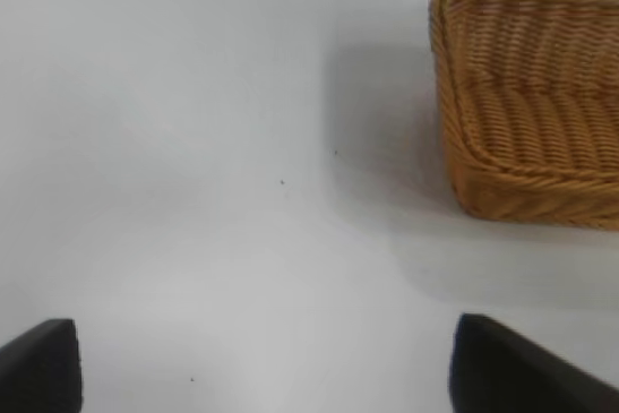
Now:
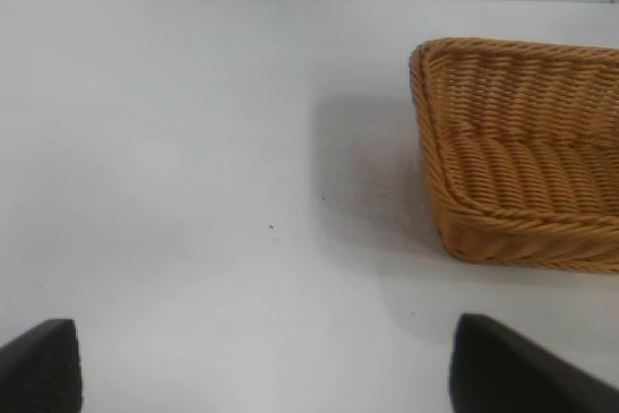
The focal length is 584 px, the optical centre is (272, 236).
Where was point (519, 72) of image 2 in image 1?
[545, 18]
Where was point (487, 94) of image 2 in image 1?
[509, 42]
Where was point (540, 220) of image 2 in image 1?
[559, 176]
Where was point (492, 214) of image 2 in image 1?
[510, 170]
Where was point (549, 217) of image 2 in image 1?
[569, 174]
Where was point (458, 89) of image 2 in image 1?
[479, 37]
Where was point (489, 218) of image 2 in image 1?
[507, 175]
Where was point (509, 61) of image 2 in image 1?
[535, 6]
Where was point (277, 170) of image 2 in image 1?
[288, 121]
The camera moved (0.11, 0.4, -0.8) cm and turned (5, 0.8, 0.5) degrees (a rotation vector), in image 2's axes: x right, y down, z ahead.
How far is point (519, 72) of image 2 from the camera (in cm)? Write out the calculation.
Same point in image 1: (545, 18)
Lens distortion: small
With the camera's turn undone = (545, 18) rotated by (-5, -0.8, -0.5) degrees = (526, 73)
Parallax in x = 526 - 519 = 7 px, too small to triangulate
Estimated depth: about 47.8 cm
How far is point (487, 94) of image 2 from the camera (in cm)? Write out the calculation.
Same point in image 1: (509, 42)
Lens distortion: small
With the camera's turn undone = (509, 42) rotated by (-5, -0.8, -0.5) degrees = (492, 96)
Parallax in x = 492 - 487 = 5 px, too small to triangulate
Estimated depth: about 49.3 cm
